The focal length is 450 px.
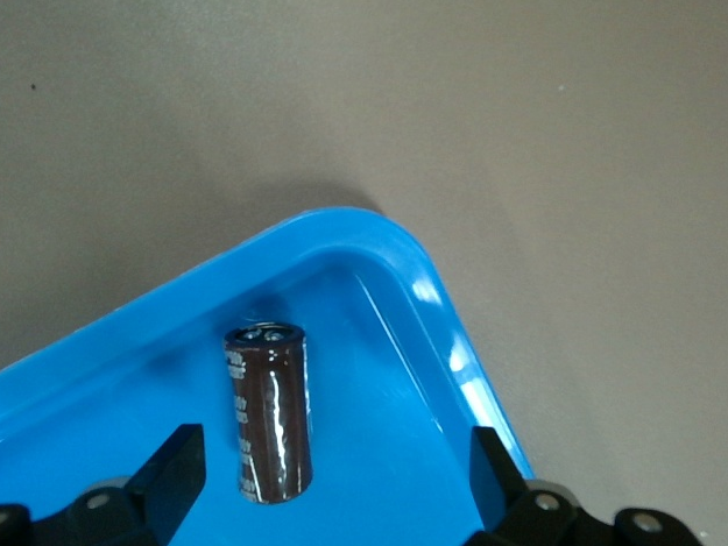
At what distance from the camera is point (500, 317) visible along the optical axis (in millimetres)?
192

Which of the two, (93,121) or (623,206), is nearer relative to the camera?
(93,121)

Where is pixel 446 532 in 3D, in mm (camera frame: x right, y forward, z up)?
(38, 207, -121)

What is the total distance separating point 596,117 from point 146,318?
0.185 meters

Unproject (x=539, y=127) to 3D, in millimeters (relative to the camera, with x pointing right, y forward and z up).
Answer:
(70, 180, 58)

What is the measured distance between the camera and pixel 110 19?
155mm

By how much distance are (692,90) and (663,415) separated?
5.72 inches

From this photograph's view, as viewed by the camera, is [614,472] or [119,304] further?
[614,472]

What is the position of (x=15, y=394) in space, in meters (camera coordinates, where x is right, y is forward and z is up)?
(-0.110, 0.141, -0.038)

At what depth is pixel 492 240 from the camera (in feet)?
0.609

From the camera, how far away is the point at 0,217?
0.531 ft

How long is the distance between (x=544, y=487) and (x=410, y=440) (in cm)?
8.7

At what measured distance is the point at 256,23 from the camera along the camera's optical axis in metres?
0.161

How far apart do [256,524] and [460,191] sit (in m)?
0.166

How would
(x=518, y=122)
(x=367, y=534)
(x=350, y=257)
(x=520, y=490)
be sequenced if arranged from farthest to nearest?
(x=367, y=534)
(x=518, y=122)
(x=350, y=257)
(x=520, y=490)

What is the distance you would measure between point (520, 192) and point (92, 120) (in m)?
0.163

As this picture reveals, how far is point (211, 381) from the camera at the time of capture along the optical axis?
0.589ft

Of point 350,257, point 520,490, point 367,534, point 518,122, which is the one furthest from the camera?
point 367,534

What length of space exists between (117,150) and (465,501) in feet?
0.677

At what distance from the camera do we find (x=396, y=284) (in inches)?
6.07

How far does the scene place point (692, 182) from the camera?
0.629 feet

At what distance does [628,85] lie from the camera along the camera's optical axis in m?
0.181

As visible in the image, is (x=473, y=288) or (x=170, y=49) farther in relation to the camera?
(x=473, y=288)
